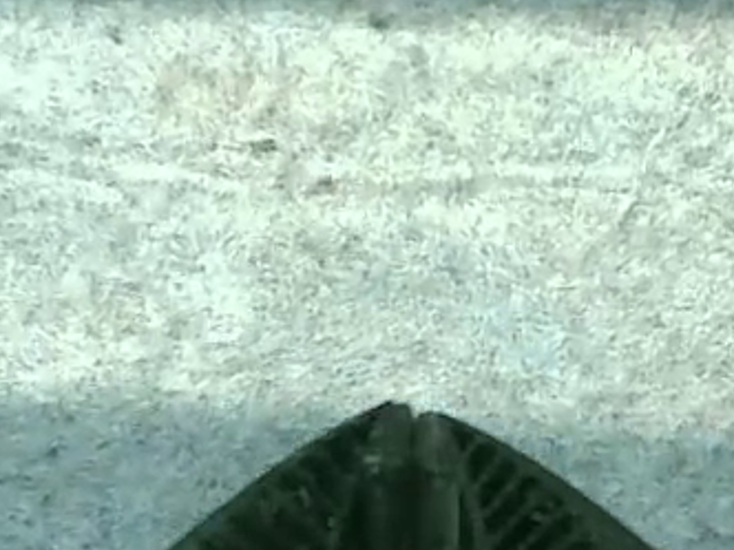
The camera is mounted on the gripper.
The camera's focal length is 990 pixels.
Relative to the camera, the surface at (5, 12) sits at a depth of 8 in.
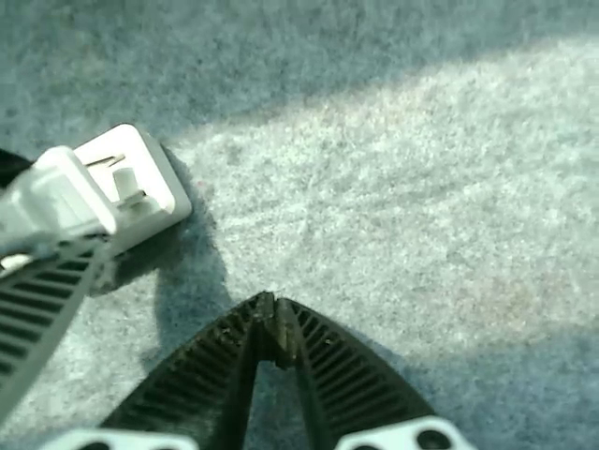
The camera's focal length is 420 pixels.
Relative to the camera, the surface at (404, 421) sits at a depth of 3 in.
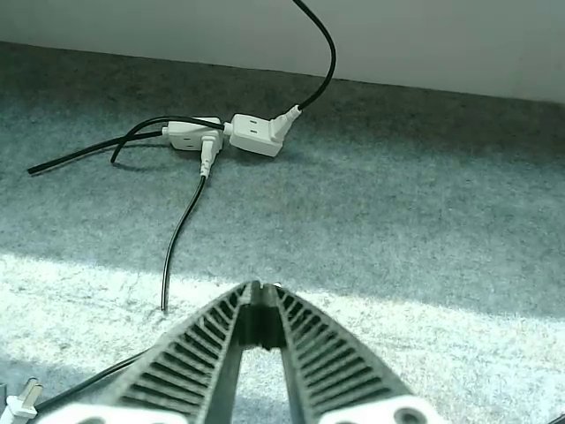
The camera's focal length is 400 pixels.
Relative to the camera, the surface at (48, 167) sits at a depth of 15 in.
